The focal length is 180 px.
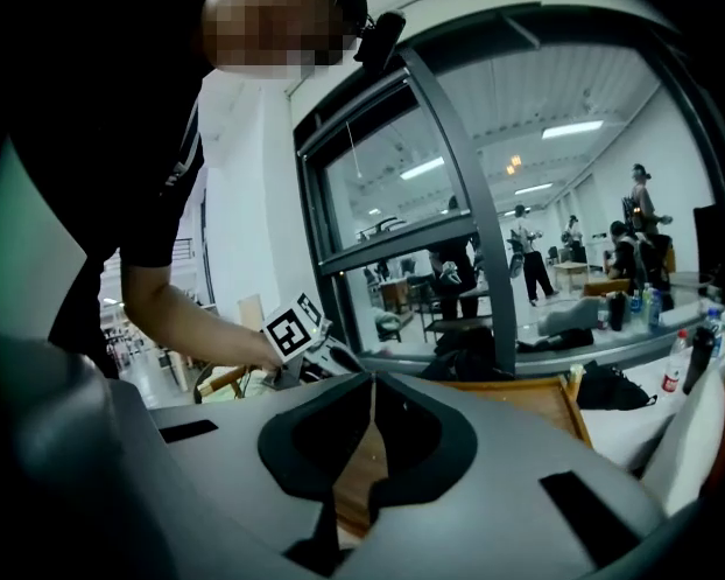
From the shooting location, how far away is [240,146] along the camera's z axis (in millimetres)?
1039

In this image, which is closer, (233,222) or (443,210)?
(443,210)

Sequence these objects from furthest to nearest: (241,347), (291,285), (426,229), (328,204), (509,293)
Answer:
(328,204) → (291,285) → (426,229) → (509,293) → (241,347)

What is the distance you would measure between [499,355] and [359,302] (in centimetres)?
89.5

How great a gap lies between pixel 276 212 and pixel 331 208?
37.5cm

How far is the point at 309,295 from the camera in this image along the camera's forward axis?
3.292 ft

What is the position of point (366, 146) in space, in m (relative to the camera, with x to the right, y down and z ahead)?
(0.016, -0.869, 0.889)

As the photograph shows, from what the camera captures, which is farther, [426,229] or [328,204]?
[328,204]

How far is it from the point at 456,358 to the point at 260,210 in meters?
1.206

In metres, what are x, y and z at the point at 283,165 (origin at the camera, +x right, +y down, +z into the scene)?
(-0.508, -0.788, 0.930)

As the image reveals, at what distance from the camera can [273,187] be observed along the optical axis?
87.5 centimetres

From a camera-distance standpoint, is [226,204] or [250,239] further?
[226,204]

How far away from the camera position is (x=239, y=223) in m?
1.126

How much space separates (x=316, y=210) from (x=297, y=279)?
0.457m

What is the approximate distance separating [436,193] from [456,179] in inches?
7.61

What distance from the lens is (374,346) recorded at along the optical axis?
1.239 m

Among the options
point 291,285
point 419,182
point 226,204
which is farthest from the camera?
point 226,204

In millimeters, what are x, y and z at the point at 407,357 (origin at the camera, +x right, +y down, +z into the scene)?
(266, 406, 995)

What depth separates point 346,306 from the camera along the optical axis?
1197mm

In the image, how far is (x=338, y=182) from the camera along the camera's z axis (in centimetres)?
106.7

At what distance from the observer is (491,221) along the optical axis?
1.533ft

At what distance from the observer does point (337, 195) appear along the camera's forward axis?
1096 mm

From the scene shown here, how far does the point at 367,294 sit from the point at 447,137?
3.242ft
